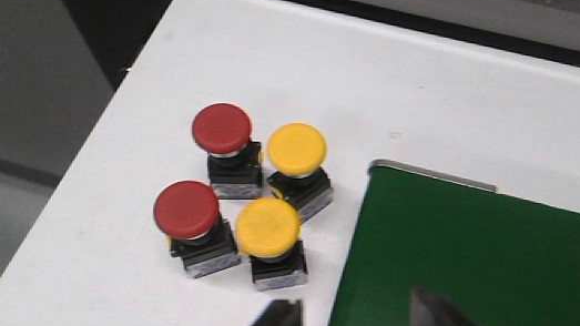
Please say whether the red button at (185, 210) appears left or right of the yellow button at (296, 149) in the photo.
A) right
B) left
B
Is the yellow button at (296, 149) too wide to fit between gripper fingers opened all the way to 1.5 cm?
A) Yes
B) No
A
Would the red button at (185, 210) be too wide for fingers opened to 2 cm?
A) Yes
B) No
A
With respect to the picture, does the red button at (185, 210) head down or up to reach the yellow button at (296, 149)?
A) down
B) up
B
